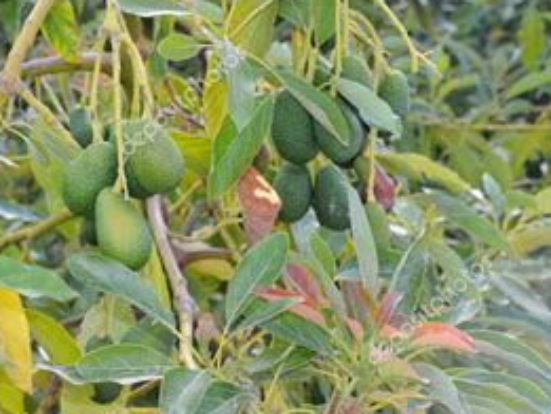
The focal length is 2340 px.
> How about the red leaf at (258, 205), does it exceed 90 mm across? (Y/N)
N.
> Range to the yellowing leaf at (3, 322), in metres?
2.652 m.
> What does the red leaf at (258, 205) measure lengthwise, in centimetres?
8.7 cm.
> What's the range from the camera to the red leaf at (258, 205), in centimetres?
281.4 cm.
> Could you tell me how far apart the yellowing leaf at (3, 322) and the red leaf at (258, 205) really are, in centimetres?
36.3 cm.
